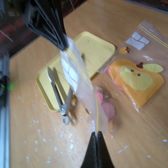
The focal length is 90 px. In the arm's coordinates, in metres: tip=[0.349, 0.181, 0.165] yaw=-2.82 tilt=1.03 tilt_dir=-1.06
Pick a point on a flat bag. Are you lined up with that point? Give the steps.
Flat bag: pixel (147, 68)
Spot straight below the gripper: (113, 140)
Offset right in the picture: about 0.108 m
Offset up in the picture: about 0.157 m
Picture right, in the arm's axes = (cos(yaw), sin(yaw)) = (cos(-2.82), sin(-2.82)) = (-0.949, -0.316)
Picture up, in the arm's axes = (-sin(yaw), cos(yaw)) = (0.316, -0.949)
Move = offset right * picture right + offset up * picture up = 0.108 * (-0.949, -0.316) + 0.157 * (0.316, -0.949) = (-0.053, -0.183) m
Goal = tip + move = (0.349, 0.181) + (-0.053, -0.183) = (0.296, -0.002) m
Length of the move = sqrt((-0.053)^2 + (-0.183)^2) = 0.191 m
Lined up (within 0.02 m)? 0.191 >= 0.02, so no
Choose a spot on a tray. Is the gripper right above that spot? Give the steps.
Tray: pixel (95, 48)
Spot straight below the gripper: (113, 140)
Offset right in the picture: about -0.046 m
Offset up in the picture: about 0.307 m
Picture right, in the arm's axes = (cos(yaw), sin(yaw)) = (cos(-2.82), sin(-2.82)) = (-0.949, -0.316)
Picture up, in the arm's axes = (-sin(yaw), cos(yaw)) = (0.316, -0.949)
Move = offset right * picture right + offset up * picture up = -0.046 * (-0.949, -0.316) + 0.307 * (0.316, -0.949) = (0.141, -0.277) m
Goal = tip + move = (0.349, 0.181) + (0.141, -0.277) = (0.490, -0.096) m
Length of the move = sqrt(0.141^2 + (-0.277)^2) = 0.311 m
Lined up (within 0.02 m)? 0.311 >= 0.02, so no
